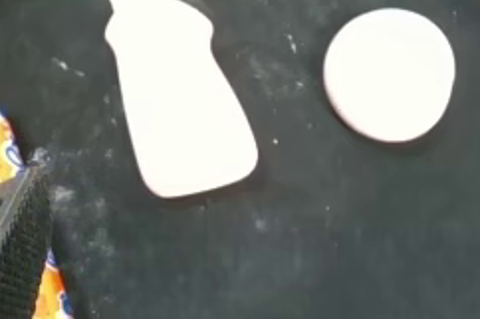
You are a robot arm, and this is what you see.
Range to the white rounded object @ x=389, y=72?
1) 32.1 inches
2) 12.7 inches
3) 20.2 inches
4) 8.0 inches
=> 2
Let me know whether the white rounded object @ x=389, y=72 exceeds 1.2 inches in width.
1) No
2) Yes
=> 2
